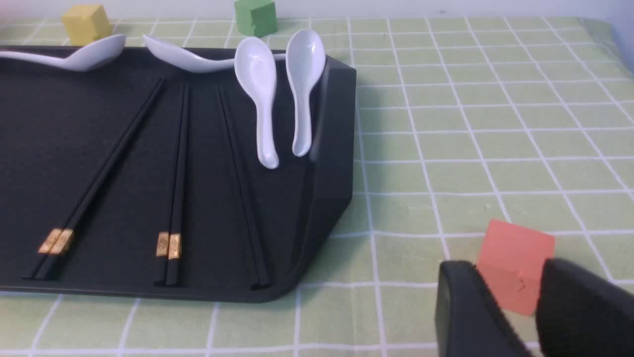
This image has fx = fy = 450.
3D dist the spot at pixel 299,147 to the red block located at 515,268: 19.8 cm
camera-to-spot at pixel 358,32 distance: 58.5 cm
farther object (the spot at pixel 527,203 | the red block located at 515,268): the spot at pixel 527,203
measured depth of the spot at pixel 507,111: 44.2 cm
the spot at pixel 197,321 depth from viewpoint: 28.0 cm
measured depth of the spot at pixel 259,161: 38.5 cm
